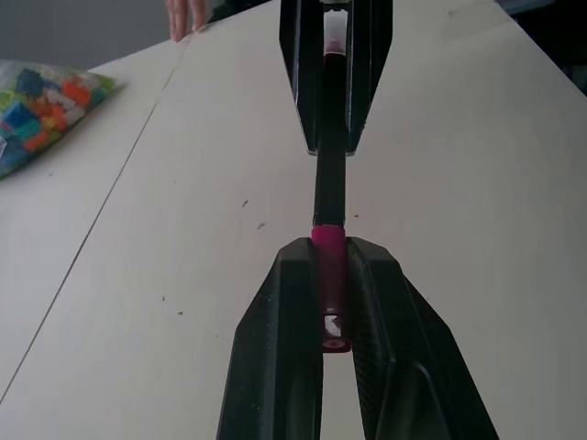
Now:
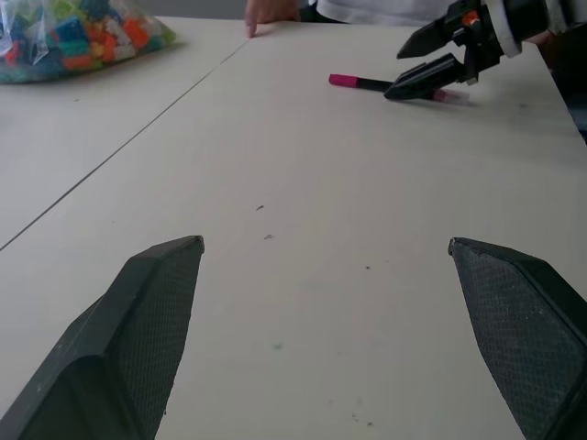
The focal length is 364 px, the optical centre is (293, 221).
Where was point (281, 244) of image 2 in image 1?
[272, 227]
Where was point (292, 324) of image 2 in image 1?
hidden
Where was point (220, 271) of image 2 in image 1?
[229, 271]
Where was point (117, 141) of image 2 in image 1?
[100, 197]
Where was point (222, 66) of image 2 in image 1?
[165, 91]
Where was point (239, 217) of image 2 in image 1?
[229, 219]
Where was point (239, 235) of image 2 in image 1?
[234, 234]
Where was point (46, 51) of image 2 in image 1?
[5, 143]
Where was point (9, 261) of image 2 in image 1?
[50, 334]
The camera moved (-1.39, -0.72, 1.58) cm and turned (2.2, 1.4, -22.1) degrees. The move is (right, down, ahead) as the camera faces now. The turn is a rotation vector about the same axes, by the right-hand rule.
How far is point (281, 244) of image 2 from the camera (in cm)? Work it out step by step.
In image 1: (272, 227)
Lens distortion: small
Without the rotation = (272, 227) rotated by (-2.2, -1.4, 22.1) degrees = (260, 231)
Parallax in x = 260 - 281 = -21 px
Pixels from centre = 260 - 293 = -33 px
Depth = (focal length * move right - pixels from centre * move ahead) / parallax = (364 * (-1.39) - (-33) * 1.58) / (-21) = (-505.96 - (-52.14)) / (-21) = -453.82 / (-21) = 21.6 cm
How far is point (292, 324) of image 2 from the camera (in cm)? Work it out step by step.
In image 1: hidden, so can't triangulate
Estimated depth ~ 17.5 cm
